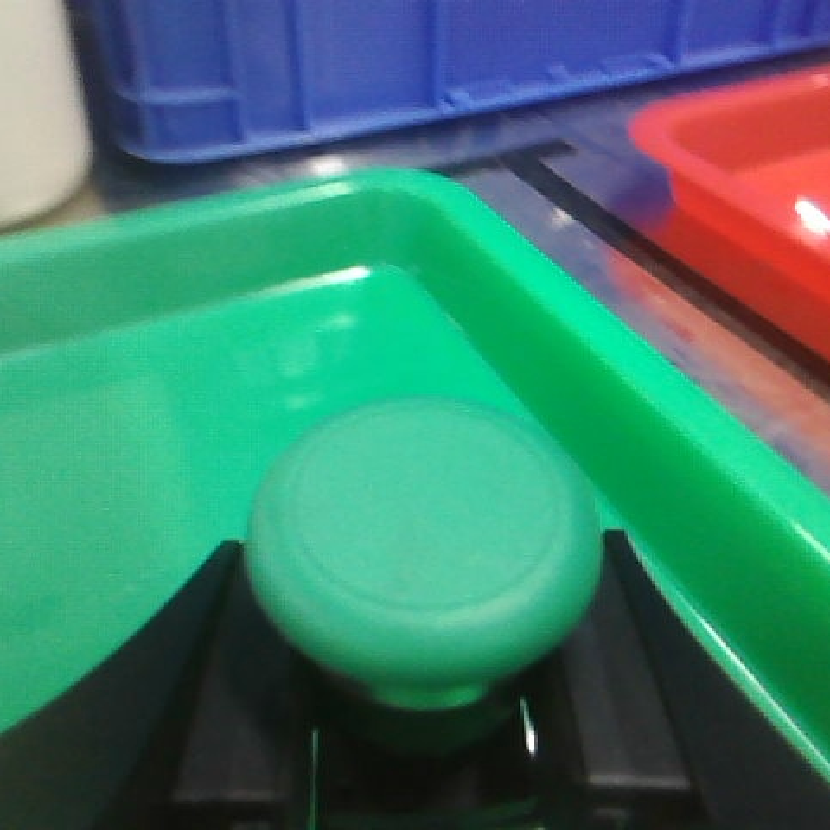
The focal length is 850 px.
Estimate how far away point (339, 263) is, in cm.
30.8
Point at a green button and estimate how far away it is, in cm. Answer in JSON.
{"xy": [424, 557], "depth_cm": 8.1}
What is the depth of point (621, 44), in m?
0.45
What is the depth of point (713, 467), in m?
0.19
